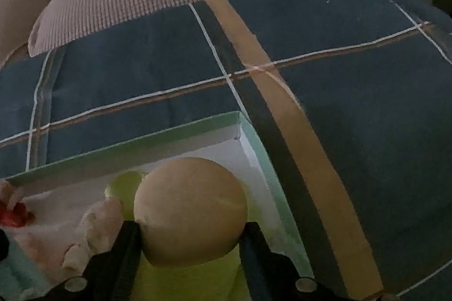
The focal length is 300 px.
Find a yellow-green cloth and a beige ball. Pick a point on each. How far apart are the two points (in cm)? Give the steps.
Yellow-green cloth: at (194, 298), depth ≈ 15.1 cm
Beige ball: at (191, 216), depth ≈ 11.2 cm
Gap across the image ≈ 5.8 cm
Depth gap = 15.1 − 11.2 = 3.9 cm
Total distance = √(gap across the image² + depth gap²) = √(5.8² + 3.9²) = 7.0 cm
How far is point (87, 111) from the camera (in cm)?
26.9
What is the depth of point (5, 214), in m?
0.198
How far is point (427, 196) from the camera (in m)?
0.162
